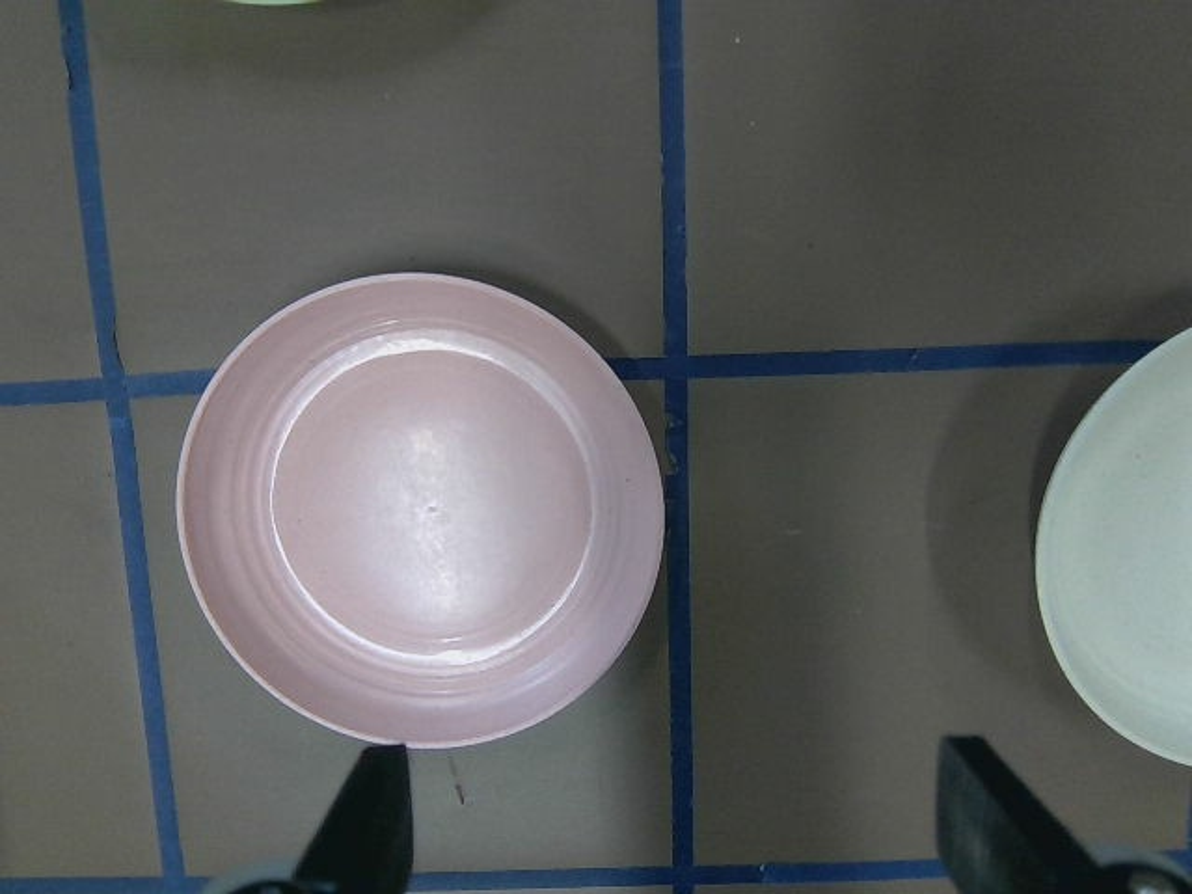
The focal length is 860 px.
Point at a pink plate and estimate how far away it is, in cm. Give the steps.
Pixel: (419, 488)
Edges: (177, 510), (662, 510)
Apparent span = 662 - 177 = 485 px
Real span ≈ 20.7 cm
Distance = focal length * real span / apparent span = 860 * 20.7 / 485 = 36.7 cm
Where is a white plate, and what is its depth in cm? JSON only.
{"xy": [1114, 520], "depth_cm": 37.3}
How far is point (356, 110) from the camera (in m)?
0.36
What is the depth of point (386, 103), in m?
0.36
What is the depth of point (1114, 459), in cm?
36.7
